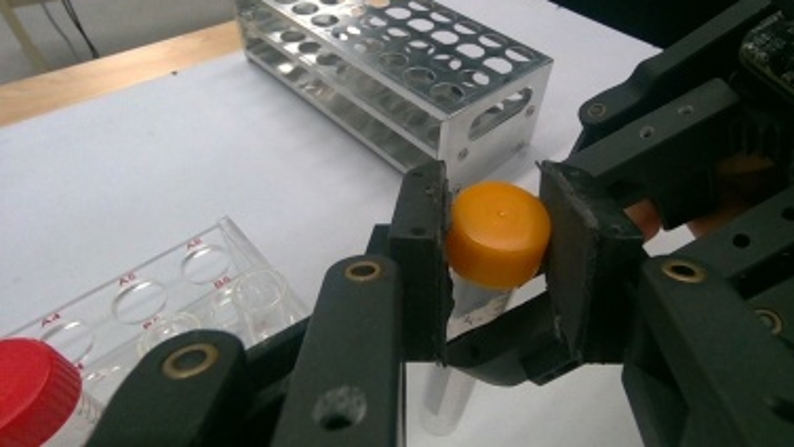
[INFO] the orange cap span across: 2 centimetres.
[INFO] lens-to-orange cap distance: 9 centimetres.
